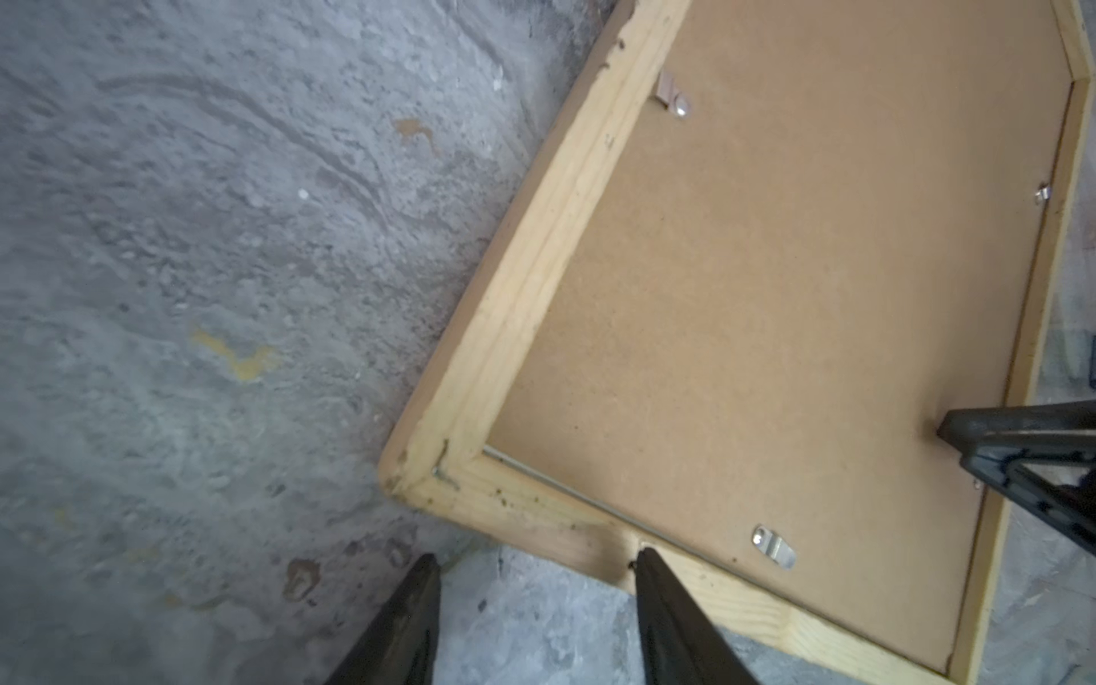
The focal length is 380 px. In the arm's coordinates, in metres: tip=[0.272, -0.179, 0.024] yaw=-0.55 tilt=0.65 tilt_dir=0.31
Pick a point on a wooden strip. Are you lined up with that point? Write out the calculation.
Wooden strip: pixel (515, 309)
Where the gripper would land if it went straight down: (510, 546)
Gap right in the image: about -0.006 m
Gap up in the image: about 0.060 m
Image right, in the arm's axes = (cos(yaw), sin(yaw)) = (cos(-0.55), sin(-0.55)) = (0.853, -0.523)
Image up, in the arm's axes = (-sin(yaw), cos(yaw)) = (0.523, 0.853)
Move = gap right * image right + gap up * image up = -0.006 * (0.853, -0.523) + 0.060 * (0.523, 0.853) = (0.026, 0.054) m
Target = tip + move = (0.272, -0.179) + (0.026, 0.054) = (0.298, -0.125) m
Distance to move = sqrt(0.026^2 + 0.054^2) = 0.060 m
Lined up (within 0.02 m)? 0.060 >= 0.02, so no
